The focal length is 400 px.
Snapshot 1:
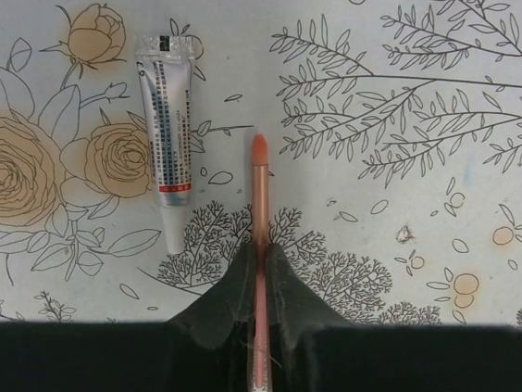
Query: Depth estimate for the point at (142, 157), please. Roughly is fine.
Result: 14 cm
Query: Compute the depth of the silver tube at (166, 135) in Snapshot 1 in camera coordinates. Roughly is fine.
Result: 13 cm
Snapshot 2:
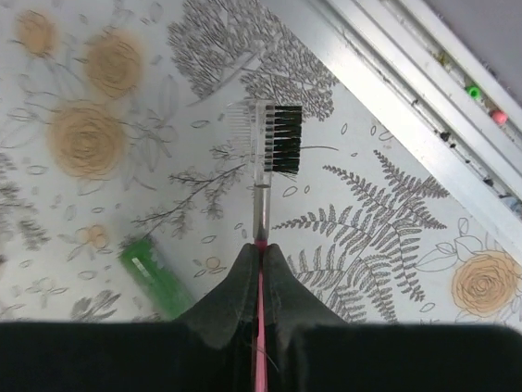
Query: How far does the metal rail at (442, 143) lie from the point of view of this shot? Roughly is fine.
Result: 23 cm
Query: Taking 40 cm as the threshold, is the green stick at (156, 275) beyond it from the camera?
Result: No
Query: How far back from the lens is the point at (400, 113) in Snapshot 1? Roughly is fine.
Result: 14 cm
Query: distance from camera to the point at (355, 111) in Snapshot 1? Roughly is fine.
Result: 14 cm
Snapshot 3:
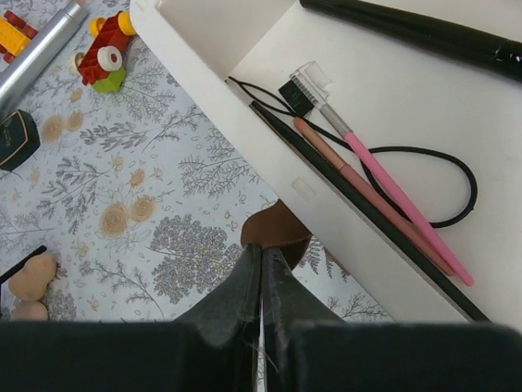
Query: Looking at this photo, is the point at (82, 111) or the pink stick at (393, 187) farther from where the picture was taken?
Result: The point at (82, 111)
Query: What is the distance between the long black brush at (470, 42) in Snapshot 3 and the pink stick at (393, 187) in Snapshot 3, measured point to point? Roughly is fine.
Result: 7 cm
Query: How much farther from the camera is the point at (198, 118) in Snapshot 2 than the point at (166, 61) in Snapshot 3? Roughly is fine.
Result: 3 cm
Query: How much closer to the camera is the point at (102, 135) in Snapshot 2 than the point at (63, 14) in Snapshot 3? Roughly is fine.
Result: 34 cm
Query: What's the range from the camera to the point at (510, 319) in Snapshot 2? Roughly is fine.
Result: 24 cm
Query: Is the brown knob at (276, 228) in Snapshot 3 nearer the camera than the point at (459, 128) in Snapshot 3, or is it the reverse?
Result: The brown knob at (276, 228) in Snapshot 3
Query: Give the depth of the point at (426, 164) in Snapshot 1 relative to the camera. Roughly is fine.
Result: 15 cm
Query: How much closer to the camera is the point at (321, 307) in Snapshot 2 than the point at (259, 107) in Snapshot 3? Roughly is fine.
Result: 13 cm
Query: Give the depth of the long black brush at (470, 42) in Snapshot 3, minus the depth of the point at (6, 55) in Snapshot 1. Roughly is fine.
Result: 5 cm
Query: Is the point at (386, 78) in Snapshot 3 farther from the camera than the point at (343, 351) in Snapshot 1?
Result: Yes
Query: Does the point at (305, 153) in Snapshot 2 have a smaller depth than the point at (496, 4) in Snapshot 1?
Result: No
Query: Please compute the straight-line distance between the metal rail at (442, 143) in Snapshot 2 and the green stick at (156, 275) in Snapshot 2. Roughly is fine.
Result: 17 cm
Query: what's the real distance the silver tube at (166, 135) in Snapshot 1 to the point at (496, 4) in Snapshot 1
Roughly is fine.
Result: 12 cm
